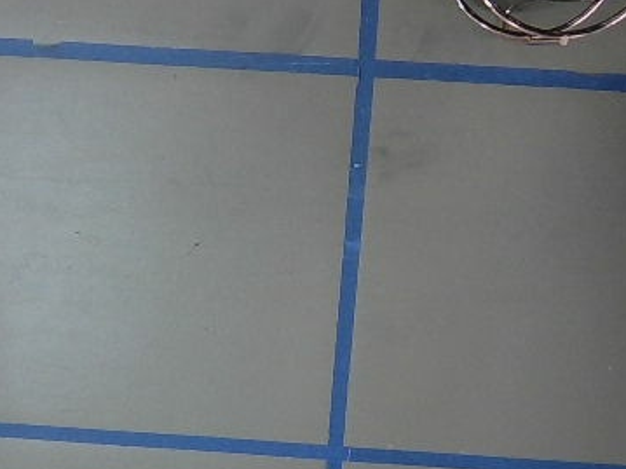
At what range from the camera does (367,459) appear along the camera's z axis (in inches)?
20.05

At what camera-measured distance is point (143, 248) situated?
480 mm

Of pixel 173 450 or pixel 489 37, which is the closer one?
pixel 489 37

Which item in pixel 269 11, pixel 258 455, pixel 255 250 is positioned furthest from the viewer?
pixel 258 455

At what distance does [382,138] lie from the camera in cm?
46.0

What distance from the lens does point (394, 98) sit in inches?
17.90

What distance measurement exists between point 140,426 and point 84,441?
0.04m

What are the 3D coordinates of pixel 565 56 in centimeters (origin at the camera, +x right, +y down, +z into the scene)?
(14.1, -9.9, 44.6)

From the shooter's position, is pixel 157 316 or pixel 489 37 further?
pixel 157 316

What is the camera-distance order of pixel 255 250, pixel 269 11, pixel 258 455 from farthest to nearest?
pixel 258 455, pixel 255 250, pixel 269 11

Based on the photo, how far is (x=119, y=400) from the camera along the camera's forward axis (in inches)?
19.86

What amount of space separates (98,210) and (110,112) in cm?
5.8

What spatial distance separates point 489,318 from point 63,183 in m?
0.26

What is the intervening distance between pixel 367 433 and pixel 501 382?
88 millimetres

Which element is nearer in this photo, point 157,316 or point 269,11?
point 269,11

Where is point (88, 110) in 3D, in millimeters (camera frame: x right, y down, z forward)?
(-129, -71, 461)

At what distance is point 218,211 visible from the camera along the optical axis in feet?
1.55

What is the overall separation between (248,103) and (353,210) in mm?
86

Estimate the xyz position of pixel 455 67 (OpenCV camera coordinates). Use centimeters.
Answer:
(8.0, -9.4, 44.9)

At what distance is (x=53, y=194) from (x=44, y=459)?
173mm

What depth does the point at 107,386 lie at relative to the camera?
0.50m

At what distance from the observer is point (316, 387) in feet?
1.64

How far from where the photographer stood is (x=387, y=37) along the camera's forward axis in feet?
1.47
